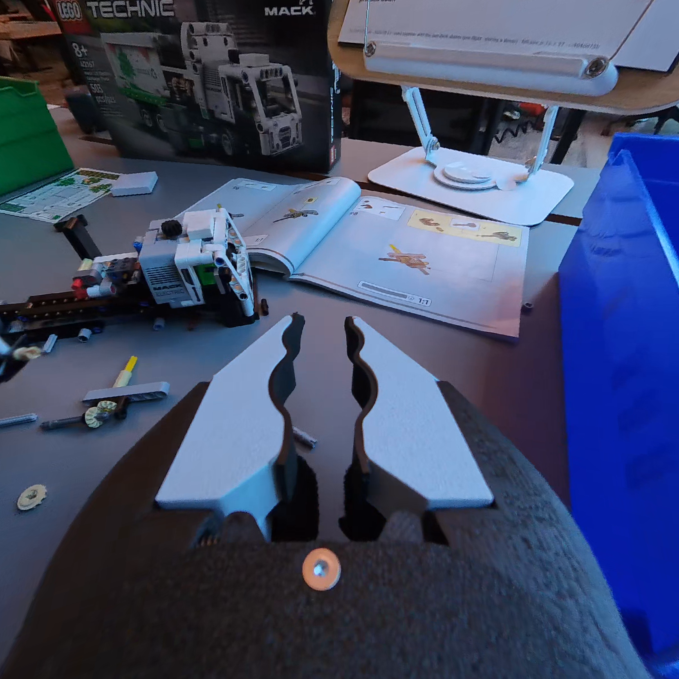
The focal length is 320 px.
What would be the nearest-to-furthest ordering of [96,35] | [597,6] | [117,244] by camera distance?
1. [597,6]
2. [117,244]
3. [96,35]

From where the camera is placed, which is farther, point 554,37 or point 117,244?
point 117,244

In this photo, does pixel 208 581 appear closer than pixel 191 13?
Yes

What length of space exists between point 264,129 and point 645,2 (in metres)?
0.37

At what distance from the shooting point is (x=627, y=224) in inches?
7.06

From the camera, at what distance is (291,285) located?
28.7 centimetres

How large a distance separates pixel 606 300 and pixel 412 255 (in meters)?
0.17

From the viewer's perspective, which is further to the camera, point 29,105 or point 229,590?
point 29,105

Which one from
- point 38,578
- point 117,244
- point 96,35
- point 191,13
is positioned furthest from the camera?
point 96,35

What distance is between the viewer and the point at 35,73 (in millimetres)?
3649

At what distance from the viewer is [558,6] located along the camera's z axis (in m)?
0.26

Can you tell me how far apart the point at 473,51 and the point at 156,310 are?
333 mm

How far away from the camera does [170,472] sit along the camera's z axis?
0.216 feet

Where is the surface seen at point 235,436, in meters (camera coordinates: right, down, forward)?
(-0.025, 0.024, 0.075)

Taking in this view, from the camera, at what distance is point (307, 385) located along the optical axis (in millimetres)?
213

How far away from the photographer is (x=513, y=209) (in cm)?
37.3

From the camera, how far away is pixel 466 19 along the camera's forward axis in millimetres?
287

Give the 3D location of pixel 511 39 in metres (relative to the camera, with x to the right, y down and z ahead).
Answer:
(0.138, -0.243, 0.273)

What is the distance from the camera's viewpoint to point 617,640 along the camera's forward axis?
0.04 meters

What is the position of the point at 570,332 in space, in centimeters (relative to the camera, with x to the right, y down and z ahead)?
(16.1, -0.5, 22.8)

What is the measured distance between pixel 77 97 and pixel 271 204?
495 millimetres

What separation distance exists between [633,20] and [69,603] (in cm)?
40.9

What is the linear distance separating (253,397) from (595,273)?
9.05 inches
